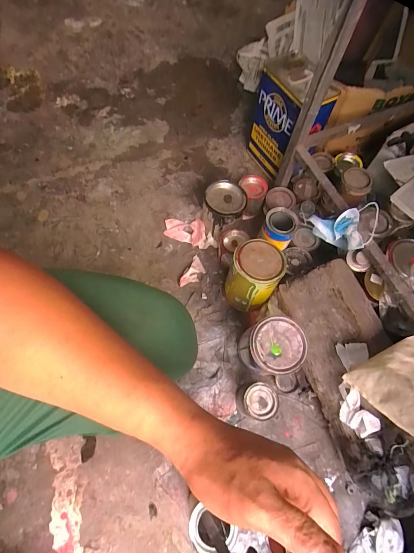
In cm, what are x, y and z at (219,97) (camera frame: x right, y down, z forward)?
(4.1, -57.5, 98.5)

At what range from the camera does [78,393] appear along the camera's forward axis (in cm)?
24.5

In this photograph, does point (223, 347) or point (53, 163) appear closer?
point (223, 347)

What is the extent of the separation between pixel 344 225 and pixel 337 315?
172 millimetres

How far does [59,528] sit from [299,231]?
2.422 ft

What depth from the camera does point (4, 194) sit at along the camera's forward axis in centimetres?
80.3

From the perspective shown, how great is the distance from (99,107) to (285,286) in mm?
786

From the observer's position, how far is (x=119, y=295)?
338 mm

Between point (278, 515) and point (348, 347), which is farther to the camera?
point (348, 347)

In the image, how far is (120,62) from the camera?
39.75 inches

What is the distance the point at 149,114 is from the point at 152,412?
938mm

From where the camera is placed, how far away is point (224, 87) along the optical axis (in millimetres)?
976

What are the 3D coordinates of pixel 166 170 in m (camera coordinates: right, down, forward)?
(-0.112, -0.292, 0.849)

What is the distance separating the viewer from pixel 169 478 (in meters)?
0.57

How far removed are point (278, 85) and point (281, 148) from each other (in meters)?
0.14

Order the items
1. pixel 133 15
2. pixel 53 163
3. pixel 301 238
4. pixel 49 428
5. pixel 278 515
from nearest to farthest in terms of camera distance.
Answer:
pixel 278 515
pixel 49 428
pixel 301 238
pixel 53 163
pixel 133 15

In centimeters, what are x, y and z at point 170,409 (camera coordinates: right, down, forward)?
(-2.8, 10.4, 24.1)

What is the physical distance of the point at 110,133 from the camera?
0.89m

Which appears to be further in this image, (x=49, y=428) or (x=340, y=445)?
(x=340, y=445)

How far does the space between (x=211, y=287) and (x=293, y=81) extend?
46.5cm

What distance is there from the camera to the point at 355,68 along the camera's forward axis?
896 mm

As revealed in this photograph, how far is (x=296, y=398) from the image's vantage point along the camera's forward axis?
25.01 inches

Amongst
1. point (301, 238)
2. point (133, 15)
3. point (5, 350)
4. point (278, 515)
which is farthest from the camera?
point (133, 15)
